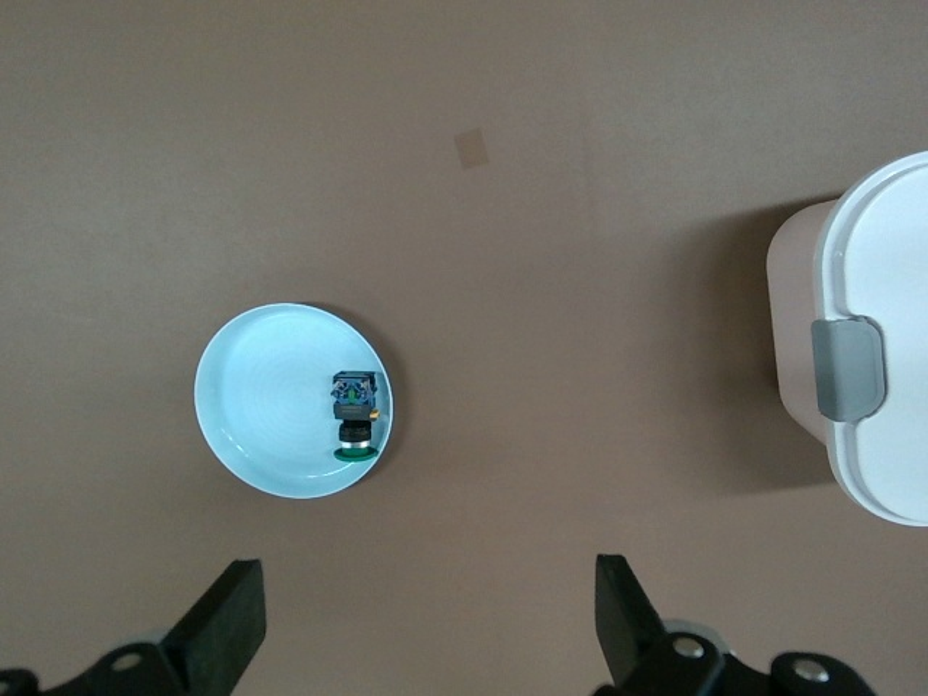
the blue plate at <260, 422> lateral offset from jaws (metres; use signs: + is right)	-0.19
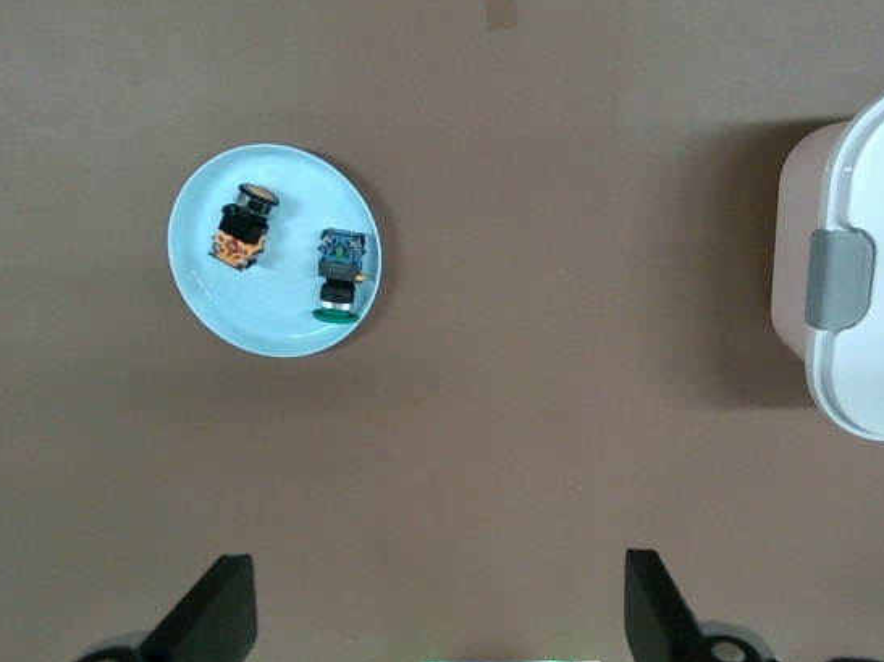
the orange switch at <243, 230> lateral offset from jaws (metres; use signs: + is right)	-0.19
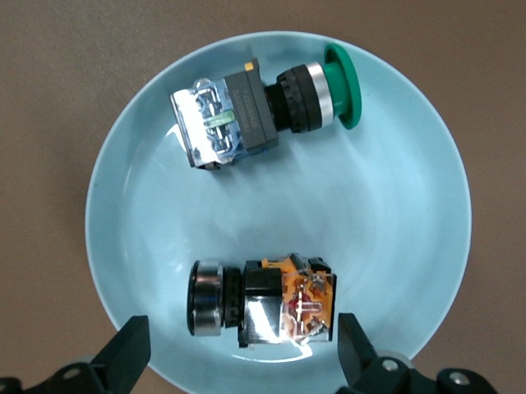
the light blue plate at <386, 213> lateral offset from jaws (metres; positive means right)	0.07
